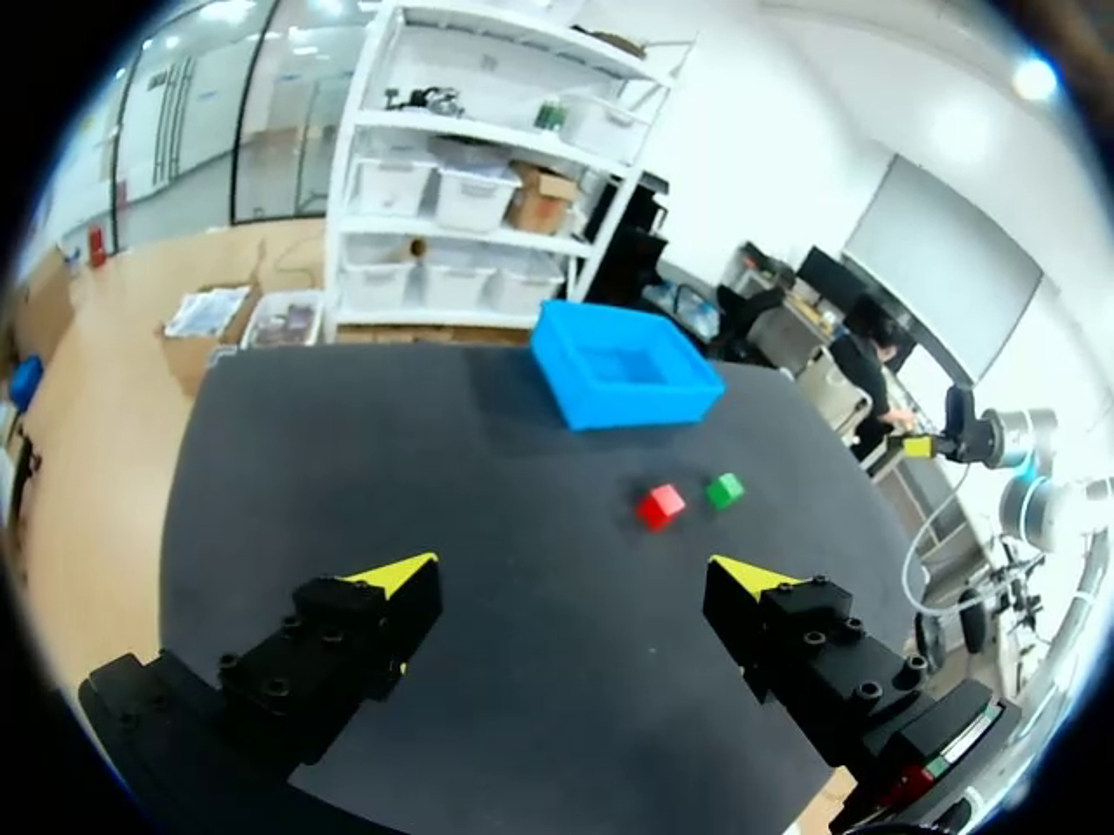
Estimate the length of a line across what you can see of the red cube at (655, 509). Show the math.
Actual size ≈ 4.6 cm
Endpoints: (643, 522), (675, 490)
Apparent size = sqrt((675 - 643)^2 + (522 - 490)^2) = 45 px
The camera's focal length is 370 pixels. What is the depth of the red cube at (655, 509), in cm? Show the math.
Distance = focal length * actual size / apparent size = 370 * 4.6 / 45 = 37.8 cm
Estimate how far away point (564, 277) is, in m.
1.742
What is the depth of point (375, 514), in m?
0.255
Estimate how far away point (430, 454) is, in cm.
31.7
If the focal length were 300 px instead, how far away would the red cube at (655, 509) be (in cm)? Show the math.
Distance = focal length * actual size / apparent size = 300 * 4.6 / 45 = 30.7 cm
